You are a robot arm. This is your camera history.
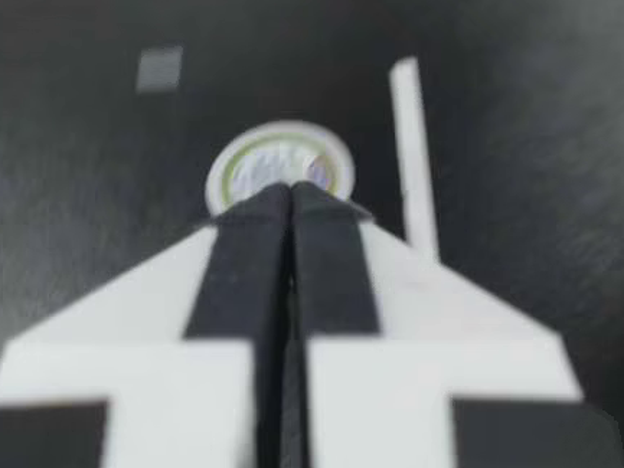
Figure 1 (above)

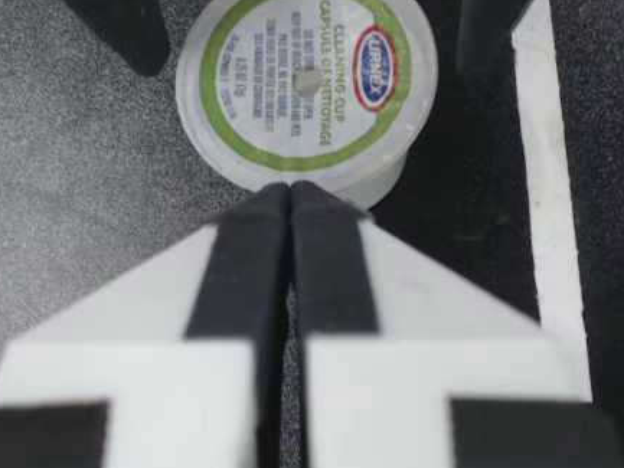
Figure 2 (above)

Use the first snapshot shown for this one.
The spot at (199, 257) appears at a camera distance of 90 mm.
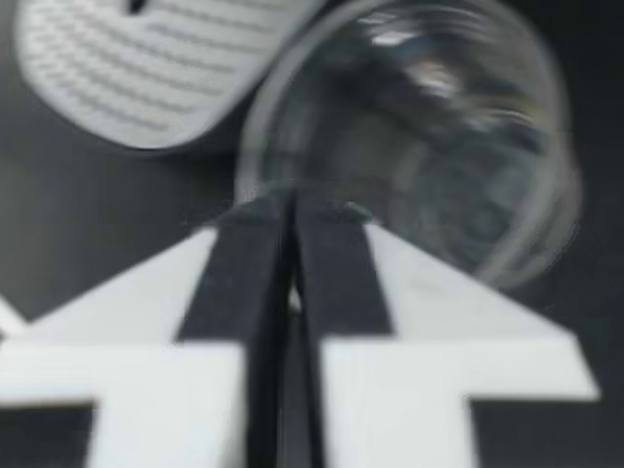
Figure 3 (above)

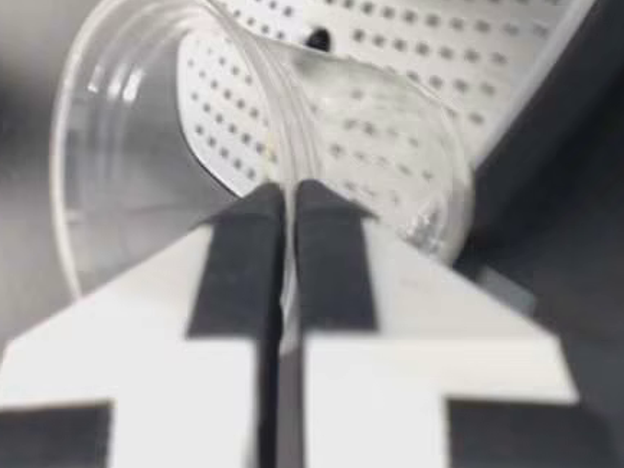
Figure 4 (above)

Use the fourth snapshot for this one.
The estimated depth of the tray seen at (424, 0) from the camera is 276 mm.
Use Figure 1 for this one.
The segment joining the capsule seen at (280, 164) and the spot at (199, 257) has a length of 272 mm.
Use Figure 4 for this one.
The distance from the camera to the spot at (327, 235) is 97 mm.
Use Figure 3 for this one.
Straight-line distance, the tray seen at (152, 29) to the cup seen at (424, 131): 131 mm.
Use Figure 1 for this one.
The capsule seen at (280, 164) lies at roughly 360 mm from the camera.
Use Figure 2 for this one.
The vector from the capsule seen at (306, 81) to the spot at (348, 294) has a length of 97 mm.
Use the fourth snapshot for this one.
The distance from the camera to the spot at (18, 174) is 498 mm.
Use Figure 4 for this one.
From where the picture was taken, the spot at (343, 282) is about 84 mm away.
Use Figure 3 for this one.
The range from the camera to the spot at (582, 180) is 280 mm.
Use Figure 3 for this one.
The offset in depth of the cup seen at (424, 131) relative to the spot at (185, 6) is -61 mm.
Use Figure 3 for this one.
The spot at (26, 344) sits 70 mm from the camera.
